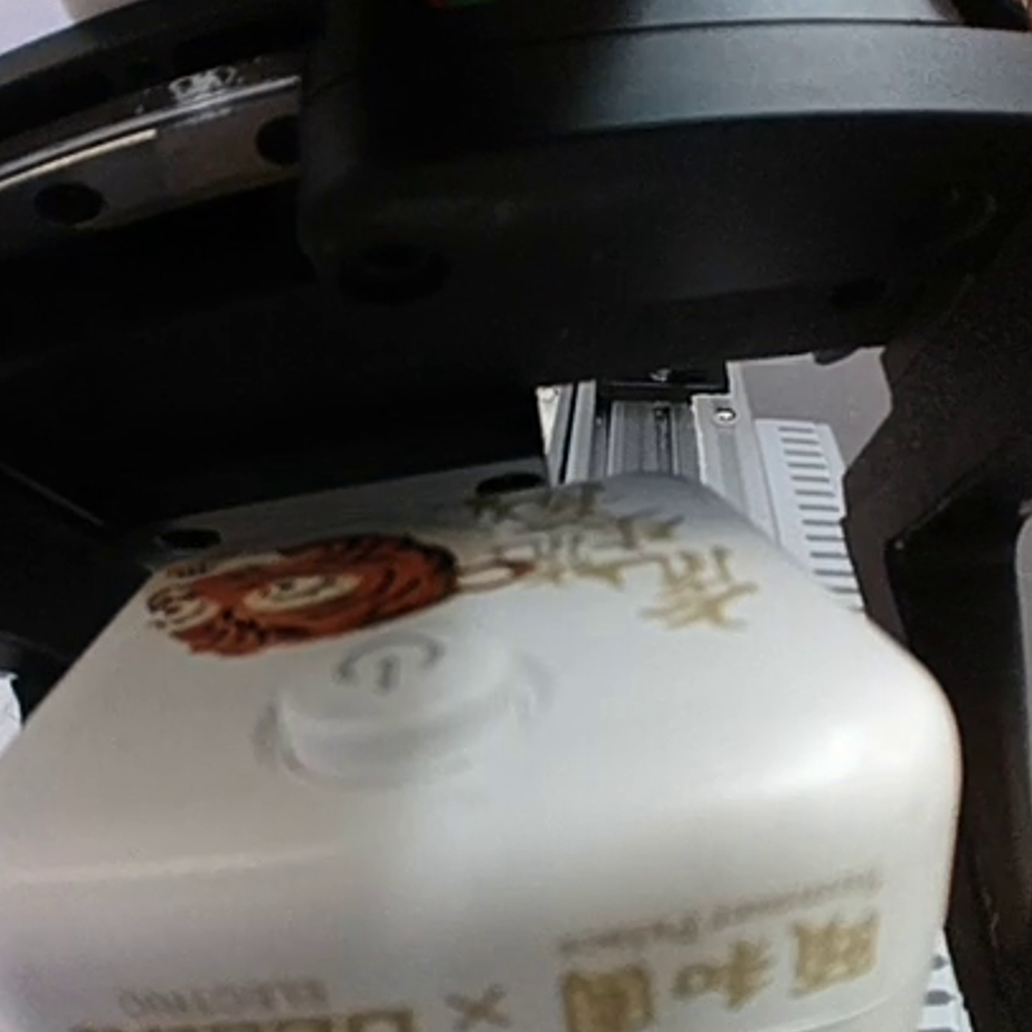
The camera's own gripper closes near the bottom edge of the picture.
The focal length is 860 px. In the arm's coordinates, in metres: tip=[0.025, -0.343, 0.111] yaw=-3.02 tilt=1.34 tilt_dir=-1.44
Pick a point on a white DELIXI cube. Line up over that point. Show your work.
White DELIXI cube: at (455, 911)
Going straight down, the gripper lands at: (528, 1018)
Gap right in the picture ≈ -0.002 m
Gap up in the picture ≈ -0.021 m, ignoring height (the point only appears above the landing spot because of the viewpoint)
Picture right, in the arm's axes = (cos(yaw), sin(yaw)) = (cos(-3.02), sin(-3.02)) = (-0.993, -0.121)
Picture up, in the arm's axes = (-sin(yaw), cos(yaw)) = (0.121, -0.993)
Move = gap right × picture right + gap up × picture up = -0.002 × (-0.993, -0.121) + (-0.021) × (0.121, -0.993) = (-0.001, 0.021) m
New position = tip + move = (0.025, -0.343) + (-0.001, 0.021) = (0.024, -0.322) m
Distance to move = √((-0.001)² + 0.021²) = 0.021 m
Lined up already (within 0.02 m)? 0.021 ≥ 0.02, so no
